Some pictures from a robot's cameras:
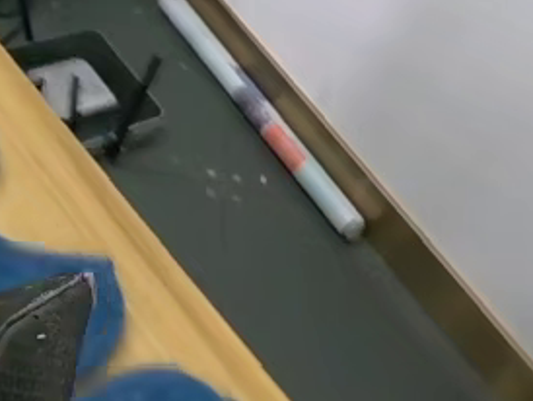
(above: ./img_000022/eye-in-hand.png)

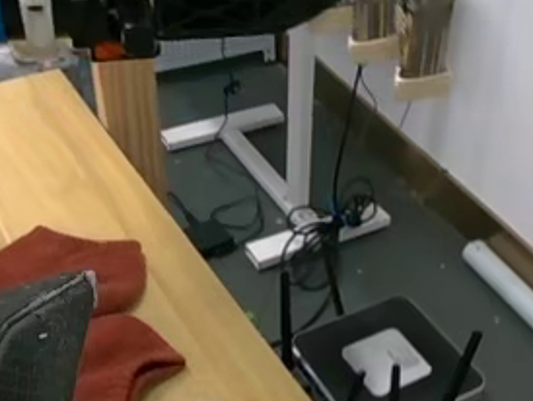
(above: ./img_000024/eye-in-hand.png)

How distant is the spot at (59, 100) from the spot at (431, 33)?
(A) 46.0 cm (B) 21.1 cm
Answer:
A
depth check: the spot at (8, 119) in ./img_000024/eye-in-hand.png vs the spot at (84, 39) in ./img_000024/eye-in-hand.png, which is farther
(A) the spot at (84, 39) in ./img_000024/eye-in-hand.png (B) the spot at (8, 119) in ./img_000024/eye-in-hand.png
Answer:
B
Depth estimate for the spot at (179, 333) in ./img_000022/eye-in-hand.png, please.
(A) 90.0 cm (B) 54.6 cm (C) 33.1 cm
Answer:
C
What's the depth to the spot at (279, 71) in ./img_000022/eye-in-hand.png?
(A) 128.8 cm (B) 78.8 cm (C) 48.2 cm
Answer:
A
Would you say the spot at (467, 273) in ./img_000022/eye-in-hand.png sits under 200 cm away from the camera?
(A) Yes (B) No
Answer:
A
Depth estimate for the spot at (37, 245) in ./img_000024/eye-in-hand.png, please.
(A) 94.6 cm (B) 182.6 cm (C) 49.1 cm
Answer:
C
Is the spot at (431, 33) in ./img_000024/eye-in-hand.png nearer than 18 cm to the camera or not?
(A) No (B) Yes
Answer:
A
